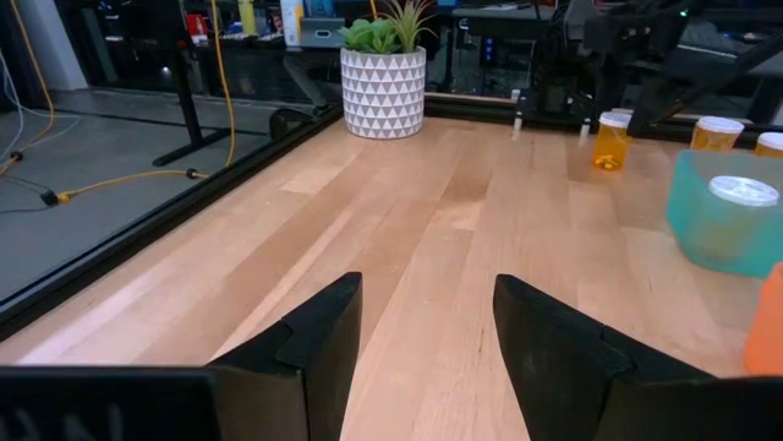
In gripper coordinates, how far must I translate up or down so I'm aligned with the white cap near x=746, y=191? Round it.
down 3 cm
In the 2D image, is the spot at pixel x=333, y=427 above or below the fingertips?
below
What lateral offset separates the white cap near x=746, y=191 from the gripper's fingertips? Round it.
right 28 cm
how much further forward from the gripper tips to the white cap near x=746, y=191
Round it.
21 cm
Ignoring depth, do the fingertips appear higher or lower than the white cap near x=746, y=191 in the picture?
lower
